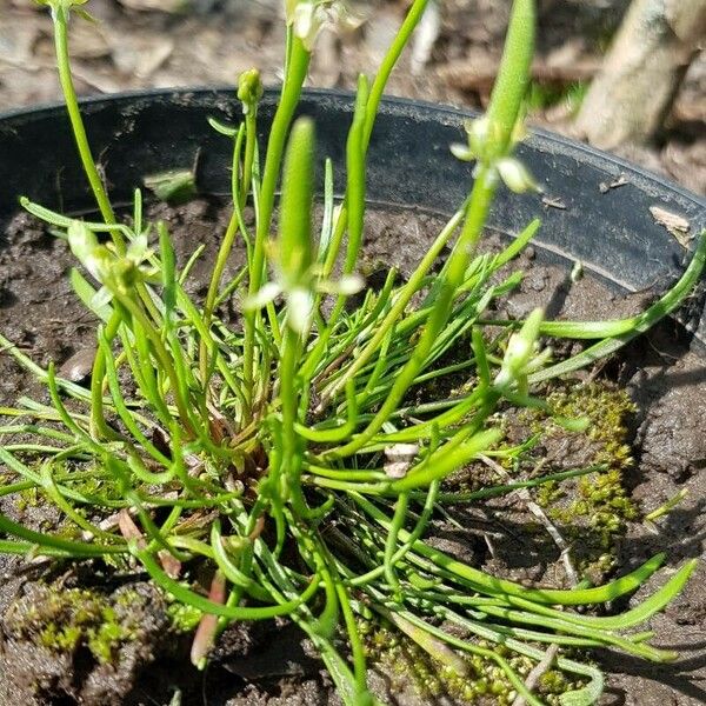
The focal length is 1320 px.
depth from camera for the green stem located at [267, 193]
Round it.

The camera sees the green stem located at [267, 193] at a depth of 23 cm.

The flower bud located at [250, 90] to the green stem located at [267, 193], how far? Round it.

Measured point to point, the flower bud located at [250, 90] and the green stem located at [267, 193] are 2 cm apart.

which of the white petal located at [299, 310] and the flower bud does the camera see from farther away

Comparing how far the white petal located at [299, 310] and the flower bud are from the camera, the farther is the flower bud.

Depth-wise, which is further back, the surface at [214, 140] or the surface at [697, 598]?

For the surface at [214, 140] versus the surface at [697, 598], the deeper object is the surface at [214, 140].

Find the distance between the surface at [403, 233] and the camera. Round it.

The camera sees the surface at [403, 233] at a depth of 36 cm.

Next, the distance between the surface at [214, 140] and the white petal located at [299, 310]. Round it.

Measured in 3D, the distance from the surface at [214, 140] to the white petal located at [299, 310] is 18 cm.

